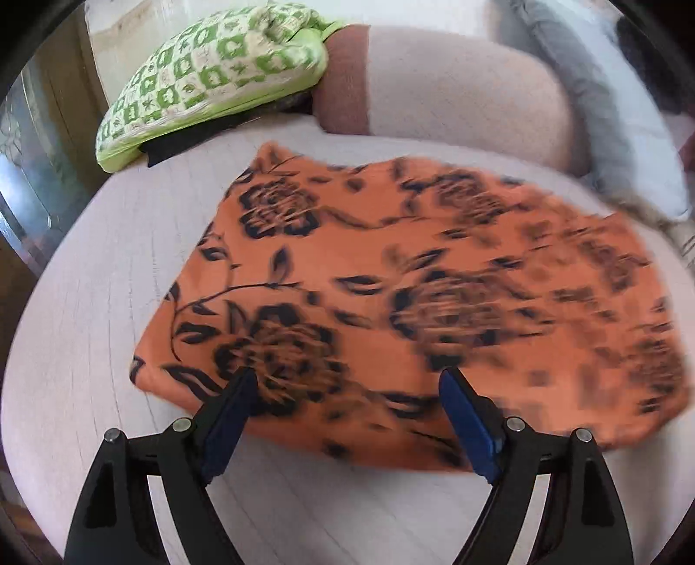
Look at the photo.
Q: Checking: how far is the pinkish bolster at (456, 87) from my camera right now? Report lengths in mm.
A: About 326 millimetres.
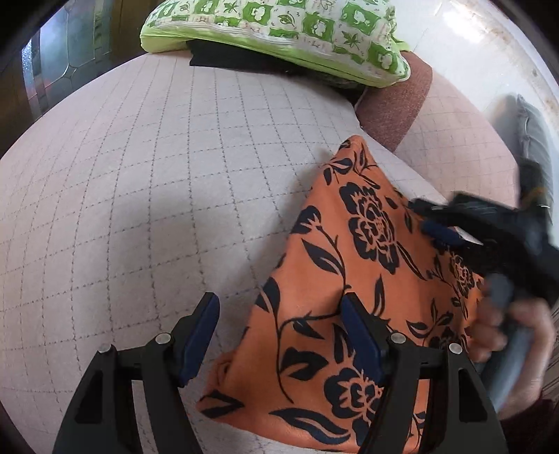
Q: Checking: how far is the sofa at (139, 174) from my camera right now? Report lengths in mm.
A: About 156 millimetres.
